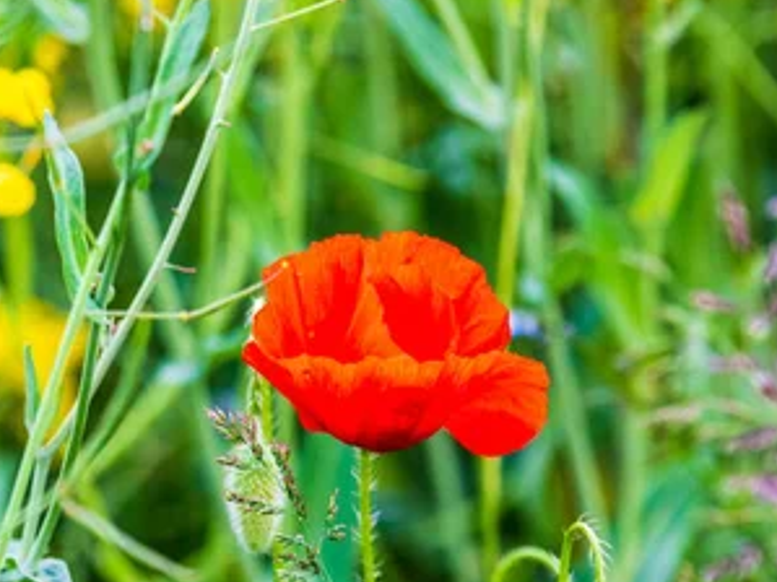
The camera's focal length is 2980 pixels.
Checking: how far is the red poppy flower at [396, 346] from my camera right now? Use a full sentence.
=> The camera sees the red poppy flower at [396, 346] at a depth of 0.517 meters.
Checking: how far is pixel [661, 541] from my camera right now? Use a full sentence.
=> The camera sees pixel [661, 541] at a depth of 0.789 meters.
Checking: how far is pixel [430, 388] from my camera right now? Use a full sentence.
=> The camera sees pixel [430, 388] at a depth of 0.502 meters.
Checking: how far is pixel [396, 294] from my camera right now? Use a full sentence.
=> The camera sees pixel [396, 294] at a depth of 0.524 meters.
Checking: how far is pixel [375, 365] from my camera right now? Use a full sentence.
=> The camera sees pixel [375, 365] at a depth of 0.501 meters.
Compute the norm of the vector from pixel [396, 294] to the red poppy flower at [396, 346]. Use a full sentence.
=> Measured in 3D, the distance from pixel [396, 294] to the red poppy flower at [396, 346] is 0.012 meters.
